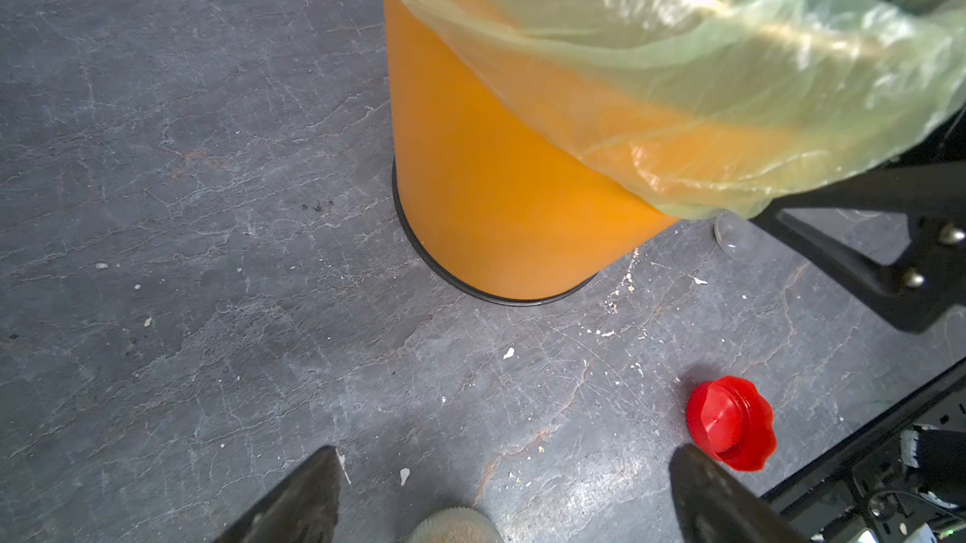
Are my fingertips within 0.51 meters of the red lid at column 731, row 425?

Yep.

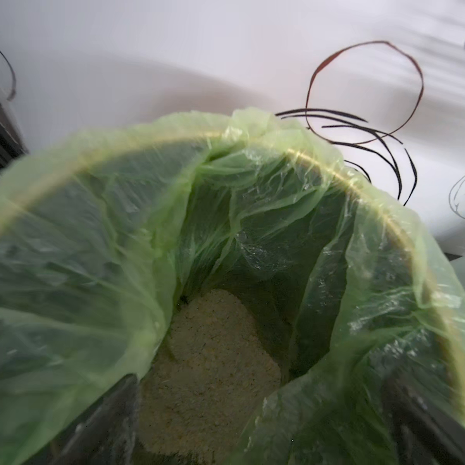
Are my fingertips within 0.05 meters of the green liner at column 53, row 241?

Nope.

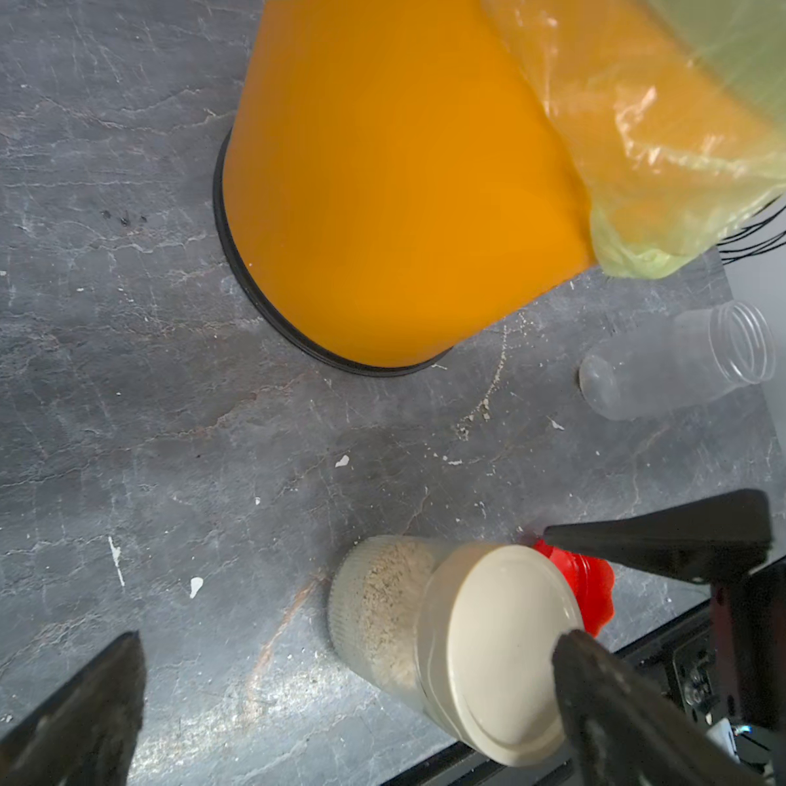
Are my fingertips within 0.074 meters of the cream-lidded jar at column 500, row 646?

Nope.

